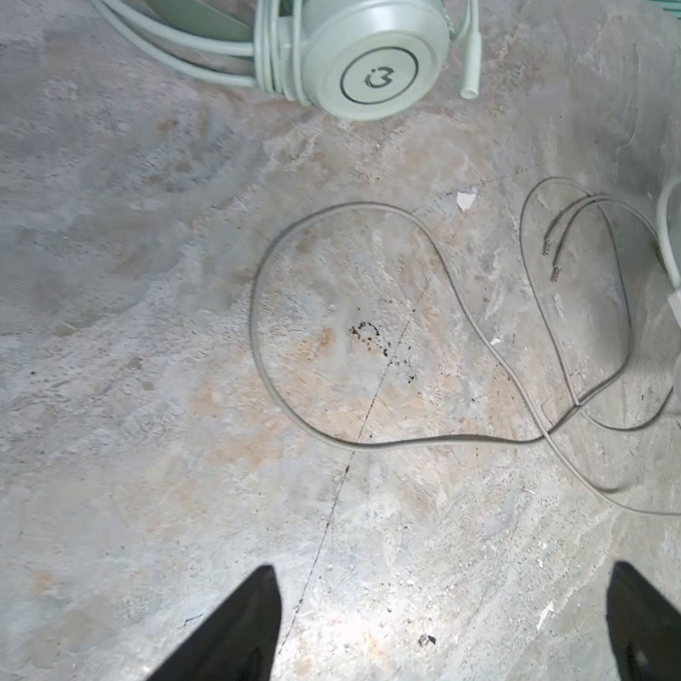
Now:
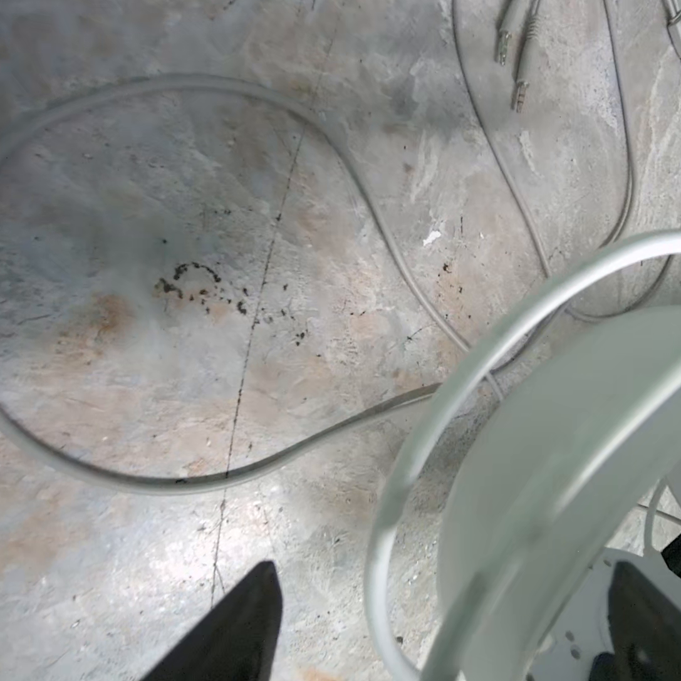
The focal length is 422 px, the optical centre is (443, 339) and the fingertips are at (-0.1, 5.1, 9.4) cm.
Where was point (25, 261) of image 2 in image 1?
[301, 303]
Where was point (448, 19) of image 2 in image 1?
[517, 231]
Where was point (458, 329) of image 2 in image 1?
[505, 404]
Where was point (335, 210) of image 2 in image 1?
[443, 313]
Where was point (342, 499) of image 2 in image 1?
[414, 496]
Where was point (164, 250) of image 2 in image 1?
[357, 313]
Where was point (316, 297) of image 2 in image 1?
[424, 358]
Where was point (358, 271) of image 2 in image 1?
[449, 350]
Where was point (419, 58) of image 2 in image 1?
[499, 247]
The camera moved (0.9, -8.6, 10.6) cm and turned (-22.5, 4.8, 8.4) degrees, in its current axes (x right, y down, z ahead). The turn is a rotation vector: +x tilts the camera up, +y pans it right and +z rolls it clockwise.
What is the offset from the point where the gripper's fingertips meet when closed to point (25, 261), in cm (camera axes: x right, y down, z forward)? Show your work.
In image 1: (301, 303)
Lens distortion: small
With the camera's turn undone = (301, 303) rotated by (22.5, -4.8, -8.4) degrees = (224, 145)
Shift in x = 224 − 25 = 199 px
Pixels from centre = 224 − 443 = -219 px
Depth = (focal length × move right − pixels from centre × move ahead) / shift = (422 × 0.9 − (-219) × 10.6) / 199 = (379.8 − (-2321.4)) / 199 = 2701.2 / 199 = 13.6 cm
Right of the camera = (x − centre x) × depth / focal length = (25 − 443) × 13.6 / 422 = -13.5 cm
Down from the camera = (y − centre y) × depth / focal length = (261 − 339) × 13.6 / 422 = -2.5 cm
Offset = (right, down, depth) − fingertips = (-13.5, -2.5, 13.6) − (-0.1, 5.1, 9.4) = (-13.4, -7.6, 4.2) cm
Between the fingers? no
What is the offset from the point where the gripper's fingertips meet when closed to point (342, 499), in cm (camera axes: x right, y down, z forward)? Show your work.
In image 1: (414, 496)
Lens distortion: small
With the camera's turn undone = (414, 496) rotated by (22.5, -4.8, -8.4) degrees = (391, 329)
Shift in y = 329 − 499 = -170 px
Pixels from centre = 329 − 339 = -10 px
Depth = (focal length × move down − pixels from centre × move ahead) / shift = (422 × (-8.6) − (-10) × 10.6) / (-170) = (-3629.2 − (-106)) / (-170) = -3523.2 / (-170) = 20.7 cm
Right of the camera ≈ -5.0 cm
Down from the camera ≈ 7.3 cm
Offset = (right, down, depth) − fingertips = (-5.0, 7.3, 20.7) − (-0.1, 5.1, 9.4) = (-4.9, 2.2, 11.3) cm
Between the fingers? no
